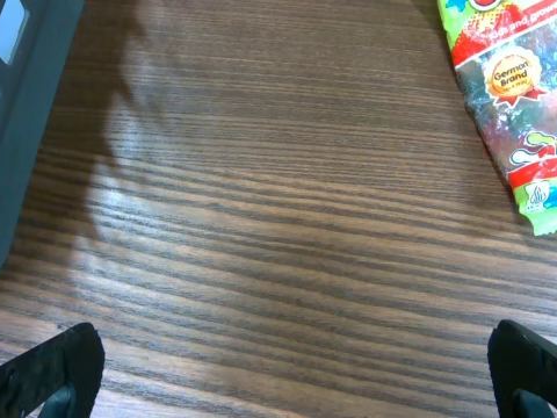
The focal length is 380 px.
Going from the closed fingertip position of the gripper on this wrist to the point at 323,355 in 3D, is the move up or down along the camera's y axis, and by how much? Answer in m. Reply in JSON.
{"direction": "down", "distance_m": 0.029}

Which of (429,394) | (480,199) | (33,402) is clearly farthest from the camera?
(480,199)

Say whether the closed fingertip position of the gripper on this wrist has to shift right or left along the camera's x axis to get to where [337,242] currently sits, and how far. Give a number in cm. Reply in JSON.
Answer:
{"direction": "right", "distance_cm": 2.3}

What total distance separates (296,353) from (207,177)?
91 millimetres

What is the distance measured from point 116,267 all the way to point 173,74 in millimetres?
102

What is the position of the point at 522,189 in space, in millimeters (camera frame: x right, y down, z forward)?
(109, -9, 161)

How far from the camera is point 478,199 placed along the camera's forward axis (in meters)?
0.178

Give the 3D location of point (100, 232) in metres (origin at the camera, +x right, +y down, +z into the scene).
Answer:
(-0.081, 0.011, 0.177)

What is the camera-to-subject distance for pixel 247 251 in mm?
173

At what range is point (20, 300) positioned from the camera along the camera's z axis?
0.553 ft

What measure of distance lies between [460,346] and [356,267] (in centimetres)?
5.6

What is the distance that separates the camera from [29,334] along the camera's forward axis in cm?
16.4

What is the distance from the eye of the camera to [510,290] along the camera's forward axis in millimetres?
165

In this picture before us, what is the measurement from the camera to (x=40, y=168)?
0.186 m

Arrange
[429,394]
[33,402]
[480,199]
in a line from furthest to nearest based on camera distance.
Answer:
[480,199], [429,394], [33,402]

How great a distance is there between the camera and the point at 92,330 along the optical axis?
3.64 inches

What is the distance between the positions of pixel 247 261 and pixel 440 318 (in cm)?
8.9

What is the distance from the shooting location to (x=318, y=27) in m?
0.209

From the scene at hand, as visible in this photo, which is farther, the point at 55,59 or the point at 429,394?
the point at 55,59

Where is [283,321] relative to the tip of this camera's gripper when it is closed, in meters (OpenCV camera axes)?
(-0.002, 0.015, 0.069)

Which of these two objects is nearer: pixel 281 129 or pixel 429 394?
pixel 429 394

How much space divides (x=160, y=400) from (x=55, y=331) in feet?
0.179

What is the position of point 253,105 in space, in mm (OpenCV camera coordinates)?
(-13, -53, 195)

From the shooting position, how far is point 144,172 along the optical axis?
18.5 centimetres

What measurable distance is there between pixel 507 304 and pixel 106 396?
0.177 m

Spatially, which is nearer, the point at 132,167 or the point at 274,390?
the point at 274,390

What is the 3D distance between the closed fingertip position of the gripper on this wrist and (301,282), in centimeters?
7.4
